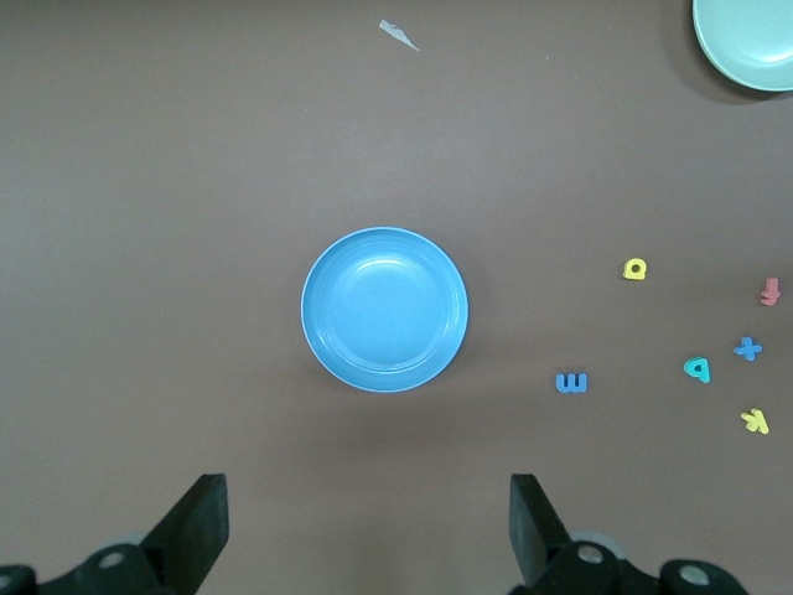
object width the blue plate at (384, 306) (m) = 0.20
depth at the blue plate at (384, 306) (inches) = 23
